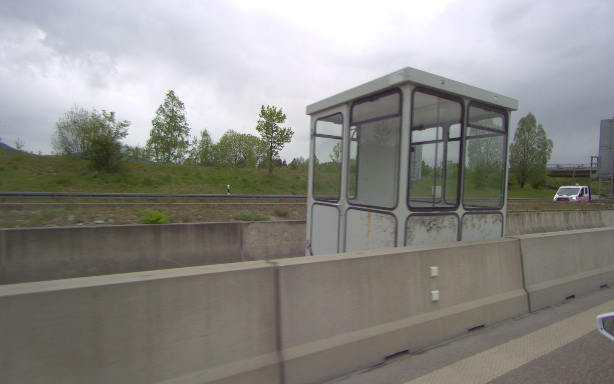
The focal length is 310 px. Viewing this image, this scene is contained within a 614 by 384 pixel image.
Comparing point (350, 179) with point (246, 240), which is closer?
point (350, 179)

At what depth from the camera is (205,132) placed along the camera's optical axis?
34.0 metres

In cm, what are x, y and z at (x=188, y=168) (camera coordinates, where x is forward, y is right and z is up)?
(2847, -1088, 220)

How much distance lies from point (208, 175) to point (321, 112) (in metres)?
24.4

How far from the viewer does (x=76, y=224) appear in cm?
521

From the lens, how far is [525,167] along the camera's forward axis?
2403 inches

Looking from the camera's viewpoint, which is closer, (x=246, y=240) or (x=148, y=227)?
(x=148, y=227)

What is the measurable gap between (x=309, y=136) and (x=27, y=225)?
4671 millimetres

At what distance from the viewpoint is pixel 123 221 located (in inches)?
220

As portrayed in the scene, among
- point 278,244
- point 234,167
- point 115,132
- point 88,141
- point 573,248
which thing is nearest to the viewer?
point 573,248

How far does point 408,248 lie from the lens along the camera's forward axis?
377cm

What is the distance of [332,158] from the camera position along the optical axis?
56.5m

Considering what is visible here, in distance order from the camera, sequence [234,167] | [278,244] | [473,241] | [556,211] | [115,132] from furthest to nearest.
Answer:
1. [234,167]
2. [115,132]
3. [556,211]
4. [278,244]
5. [473,241]

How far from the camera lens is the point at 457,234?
4244 millimetres

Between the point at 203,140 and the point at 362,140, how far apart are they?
3036 cm

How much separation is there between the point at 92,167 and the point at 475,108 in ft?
87.0

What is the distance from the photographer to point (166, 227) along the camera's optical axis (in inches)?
215

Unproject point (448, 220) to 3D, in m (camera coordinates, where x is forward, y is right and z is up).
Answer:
(4.12, 1.82, -0.33)

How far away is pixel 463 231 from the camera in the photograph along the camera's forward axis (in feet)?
14.1

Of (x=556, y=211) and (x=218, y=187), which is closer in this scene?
(x=556, y=211)

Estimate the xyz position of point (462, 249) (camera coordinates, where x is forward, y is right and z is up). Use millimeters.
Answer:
(3529, 1719, -594)

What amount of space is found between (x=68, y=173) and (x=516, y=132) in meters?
72.4

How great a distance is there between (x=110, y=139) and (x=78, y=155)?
3.73 m
